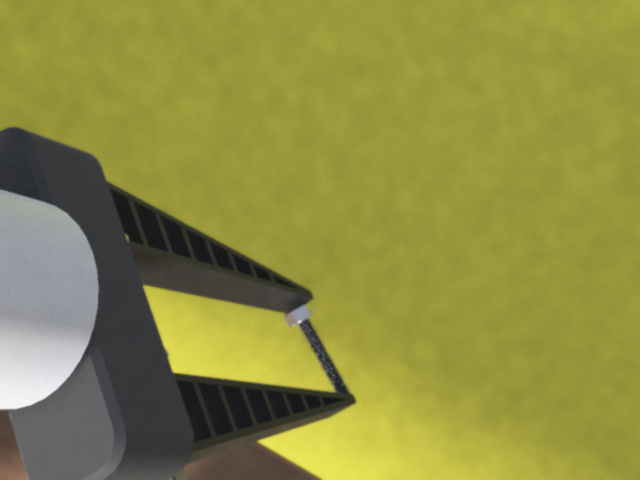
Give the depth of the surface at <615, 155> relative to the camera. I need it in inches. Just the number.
64.4

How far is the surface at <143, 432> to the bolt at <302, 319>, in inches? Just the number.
5.7

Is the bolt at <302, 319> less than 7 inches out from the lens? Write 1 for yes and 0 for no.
0

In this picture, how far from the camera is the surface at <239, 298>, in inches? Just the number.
14.4

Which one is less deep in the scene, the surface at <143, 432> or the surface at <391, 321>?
surface at <143, 432>

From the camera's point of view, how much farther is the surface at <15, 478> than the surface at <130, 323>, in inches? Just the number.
19.0

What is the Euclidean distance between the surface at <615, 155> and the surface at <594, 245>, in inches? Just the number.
5.6

